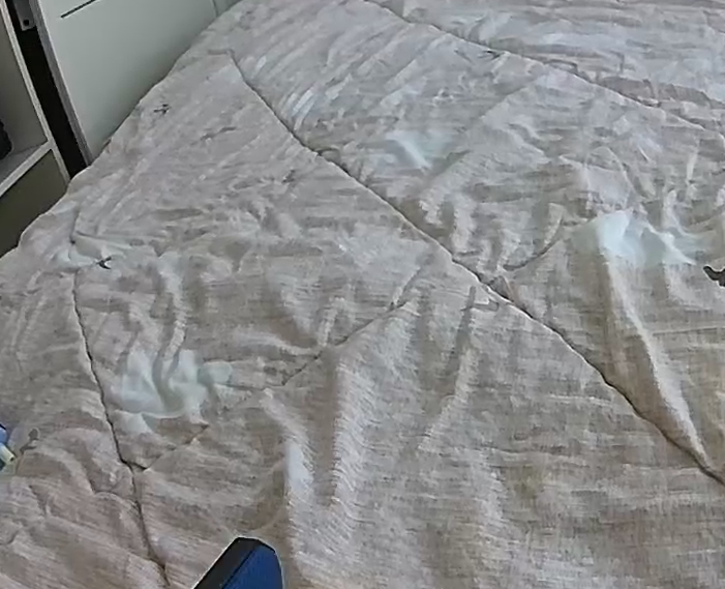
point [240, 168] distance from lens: 69.9 centimetres
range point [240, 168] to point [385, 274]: 33.0 centimetres
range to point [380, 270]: 44.5 centimetres
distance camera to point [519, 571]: 27.2 centimetres
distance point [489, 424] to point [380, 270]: 15.0 centimetres
